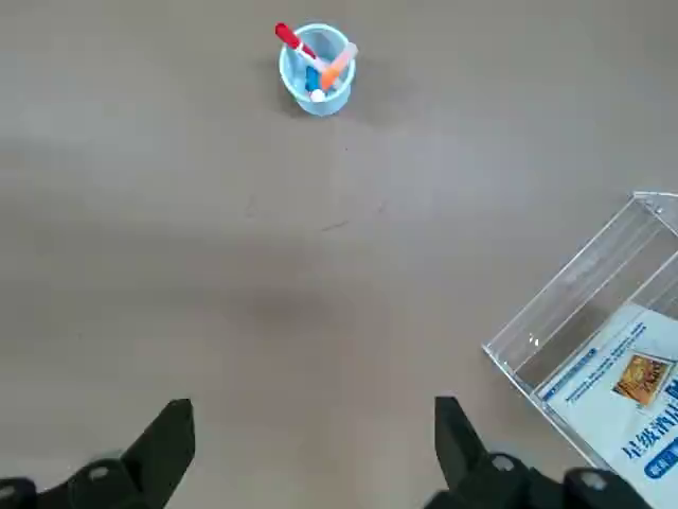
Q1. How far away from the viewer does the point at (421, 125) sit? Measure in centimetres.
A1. 58.6

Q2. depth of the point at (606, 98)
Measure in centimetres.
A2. 56.8

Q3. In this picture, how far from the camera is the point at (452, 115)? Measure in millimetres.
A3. 582

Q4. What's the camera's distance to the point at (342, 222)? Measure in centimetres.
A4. 61.0

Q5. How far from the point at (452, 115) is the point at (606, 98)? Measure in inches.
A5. 8.4

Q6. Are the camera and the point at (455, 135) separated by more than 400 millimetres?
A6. Yes.

